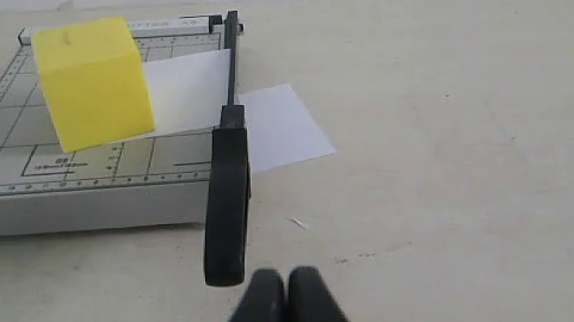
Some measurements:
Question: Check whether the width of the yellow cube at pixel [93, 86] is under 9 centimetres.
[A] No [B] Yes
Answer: B

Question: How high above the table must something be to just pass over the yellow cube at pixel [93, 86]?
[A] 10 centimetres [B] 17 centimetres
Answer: A

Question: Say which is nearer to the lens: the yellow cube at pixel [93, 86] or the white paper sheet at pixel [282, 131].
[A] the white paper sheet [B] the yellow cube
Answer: B

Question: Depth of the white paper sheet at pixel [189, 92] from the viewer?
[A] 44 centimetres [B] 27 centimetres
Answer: A

